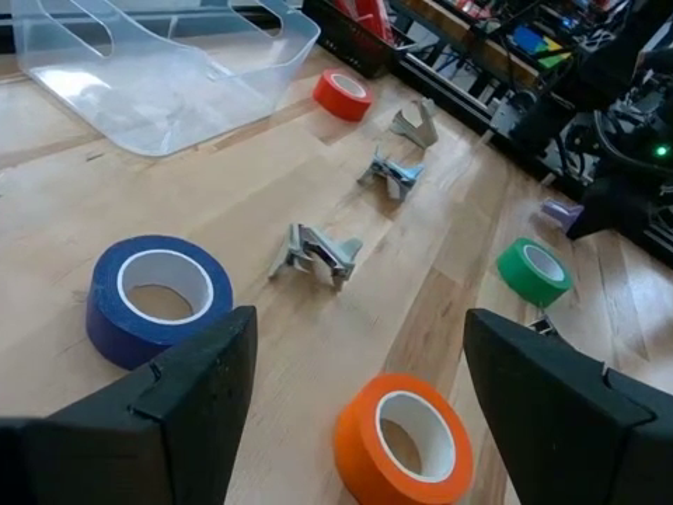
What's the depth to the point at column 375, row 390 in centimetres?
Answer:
Roughly 21.9 centimeters
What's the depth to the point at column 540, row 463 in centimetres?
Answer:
Roughly 7.8 centimeters
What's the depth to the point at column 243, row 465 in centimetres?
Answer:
Roughly 18.8 centimeters
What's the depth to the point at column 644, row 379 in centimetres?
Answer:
Roughly 40.1 centimeters
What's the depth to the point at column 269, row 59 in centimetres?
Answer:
Roughly 52.2 centimeters
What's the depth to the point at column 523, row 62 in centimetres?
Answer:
Roughly 183.7 centimeters
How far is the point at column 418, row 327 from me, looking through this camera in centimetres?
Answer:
Roughly 30.8 centimeters
